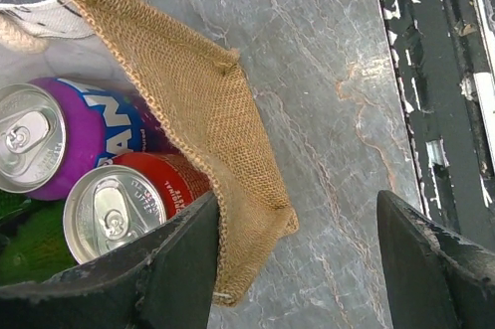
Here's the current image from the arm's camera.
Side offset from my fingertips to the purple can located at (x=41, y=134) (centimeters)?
12.5 left
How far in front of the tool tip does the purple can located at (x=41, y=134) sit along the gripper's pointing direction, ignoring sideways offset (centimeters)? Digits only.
4.4
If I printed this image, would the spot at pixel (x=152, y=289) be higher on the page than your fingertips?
no
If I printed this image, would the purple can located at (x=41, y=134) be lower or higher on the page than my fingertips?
higher
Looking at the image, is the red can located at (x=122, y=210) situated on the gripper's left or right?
left
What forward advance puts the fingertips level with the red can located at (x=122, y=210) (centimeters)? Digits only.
1.1
